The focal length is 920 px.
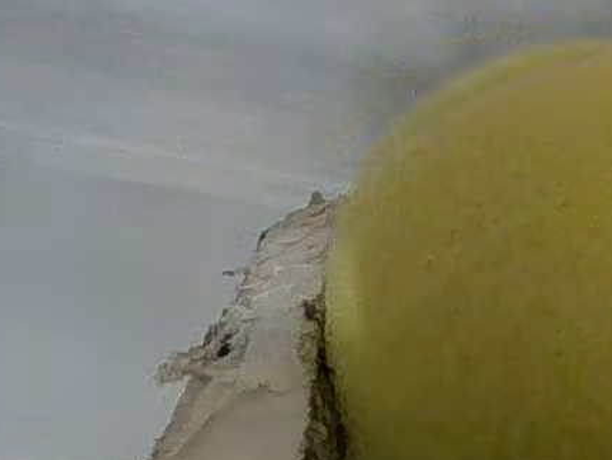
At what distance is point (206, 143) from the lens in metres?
0.212

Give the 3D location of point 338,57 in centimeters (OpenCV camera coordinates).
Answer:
(0.8, -3.7, 20.3)

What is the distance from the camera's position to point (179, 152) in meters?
0.214

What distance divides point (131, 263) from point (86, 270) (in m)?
0.011

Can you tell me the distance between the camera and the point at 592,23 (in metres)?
0.198

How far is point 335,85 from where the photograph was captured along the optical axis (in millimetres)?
206

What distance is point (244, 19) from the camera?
20.0cm

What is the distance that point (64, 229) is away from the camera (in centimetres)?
22.4

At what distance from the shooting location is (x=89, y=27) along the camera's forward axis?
0.202m

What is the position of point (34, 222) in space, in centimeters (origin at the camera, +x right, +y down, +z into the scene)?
(-5.9, -0.1, 22.3)

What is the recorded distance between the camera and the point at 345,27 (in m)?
0.200

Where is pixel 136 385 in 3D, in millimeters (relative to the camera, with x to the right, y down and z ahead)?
(-41, 39, 242)

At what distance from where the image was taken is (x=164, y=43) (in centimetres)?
20.3

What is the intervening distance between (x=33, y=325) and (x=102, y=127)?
0.055m
